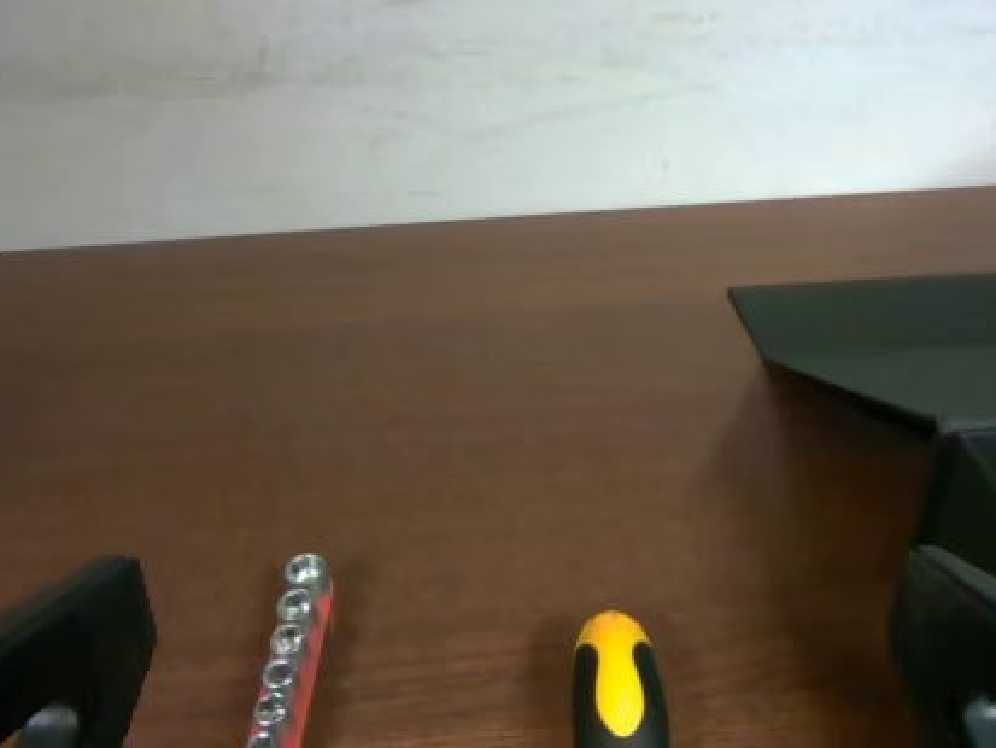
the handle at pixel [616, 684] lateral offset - 0.028 m right.
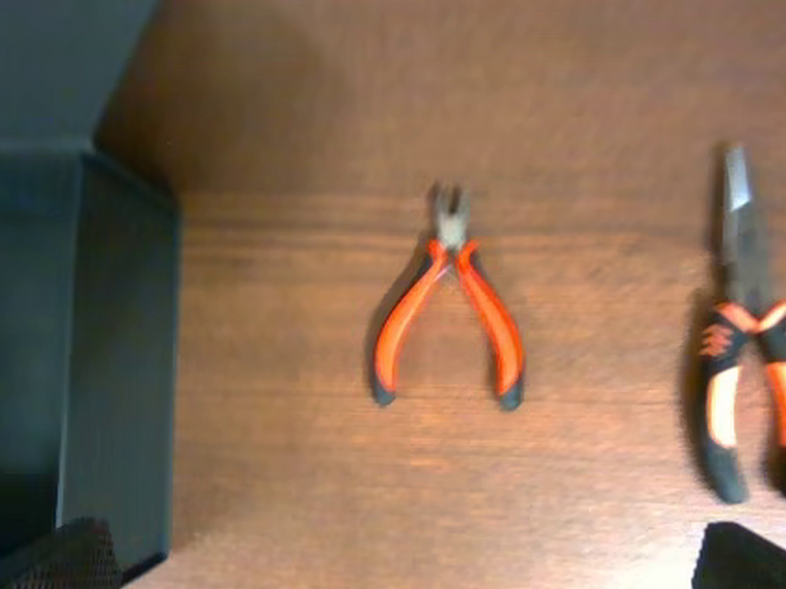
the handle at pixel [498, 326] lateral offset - 0.043 m right.
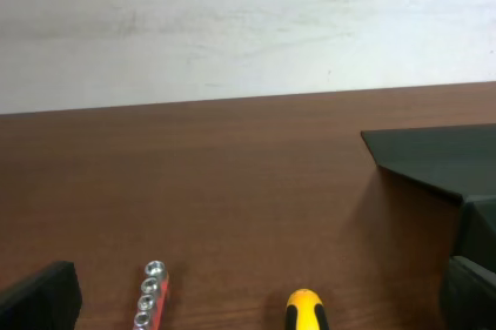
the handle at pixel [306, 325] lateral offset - 0.028 m right.
